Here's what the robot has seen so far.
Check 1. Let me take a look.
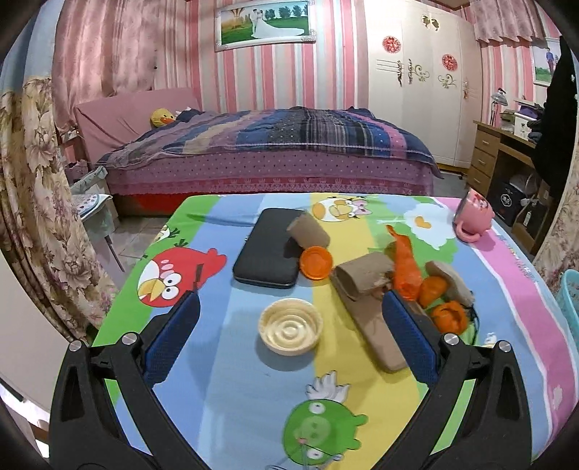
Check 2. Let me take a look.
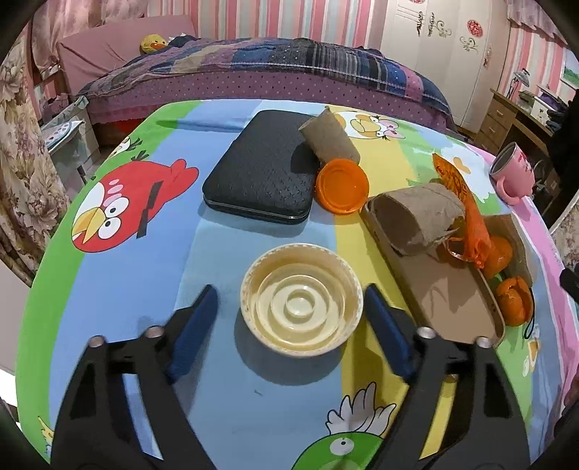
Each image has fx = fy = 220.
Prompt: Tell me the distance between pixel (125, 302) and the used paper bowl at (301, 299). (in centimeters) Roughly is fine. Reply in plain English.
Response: Around 11 cm, point to point.

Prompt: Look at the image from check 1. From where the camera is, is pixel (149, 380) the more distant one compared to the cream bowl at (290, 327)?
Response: Nope.

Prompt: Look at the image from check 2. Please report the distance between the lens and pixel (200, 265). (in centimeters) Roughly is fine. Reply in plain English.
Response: Somewhere near 13 cm.

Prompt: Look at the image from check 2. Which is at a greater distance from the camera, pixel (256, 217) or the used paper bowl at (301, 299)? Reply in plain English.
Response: Pixel (256, 217), it's more distant.

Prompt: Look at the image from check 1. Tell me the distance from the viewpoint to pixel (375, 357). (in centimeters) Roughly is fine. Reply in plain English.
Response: 18 cm from the camera.

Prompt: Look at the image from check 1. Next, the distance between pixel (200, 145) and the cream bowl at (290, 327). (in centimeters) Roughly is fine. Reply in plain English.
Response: Straight line: 114 cm.

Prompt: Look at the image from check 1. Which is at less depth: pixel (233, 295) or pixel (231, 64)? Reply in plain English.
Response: Pixel (233, 295) is closer to the camera.

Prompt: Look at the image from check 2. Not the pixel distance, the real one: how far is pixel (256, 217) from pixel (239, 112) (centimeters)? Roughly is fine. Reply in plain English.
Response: Approximately 19 cm.

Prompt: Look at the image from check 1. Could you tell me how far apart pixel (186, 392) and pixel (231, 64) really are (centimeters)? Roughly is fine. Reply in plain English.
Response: ~329 cm

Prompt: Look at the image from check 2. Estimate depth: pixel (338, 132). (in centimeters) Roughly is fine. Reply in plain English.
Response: The depth is 16 cm.

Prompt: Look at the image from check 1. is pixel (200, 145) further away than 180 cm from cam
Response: Nope.

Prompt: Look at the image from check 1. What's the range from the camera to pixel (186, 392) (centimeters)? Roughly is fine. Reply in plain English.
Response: Around 15 cm.

